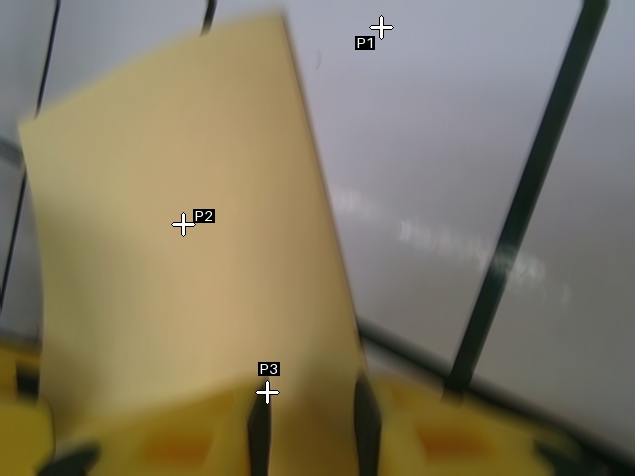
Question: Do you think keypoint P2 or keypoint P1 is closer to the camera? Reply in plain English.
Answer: Keypoint P1 is in front.

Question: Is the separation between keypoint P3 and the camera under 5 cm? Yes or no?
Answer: no

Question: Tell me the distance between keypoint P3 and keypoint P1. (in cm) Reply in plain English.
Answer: Just about 8.4 cm.

